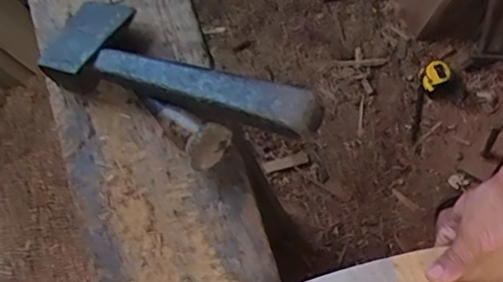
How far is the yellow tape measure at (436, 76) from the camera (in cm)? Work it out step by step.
Edge pixels: (421, 86), (450, 67)
True size across the line of sight ≈ 7.4 cm
Size in pixels = √((450 − 421)² + (86 − 67)²) = 35 px
Focal length ≈ 570 px
Depth = focal length × true size / size in pixels = 570 × 7.4 / 35 = 120.5 cm
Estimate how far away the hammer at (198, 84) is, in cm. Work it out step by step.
Edge pixels: (42, 50), (323, 109)
True size across the line of sight ≈ 29.9 cm
Size in pixels = √((323 − 42)² + (109 − 50)²) = 287 px
Depth = focal length × true size / size in pixels = 570 × 29.9 / 287 = 59.4 cm
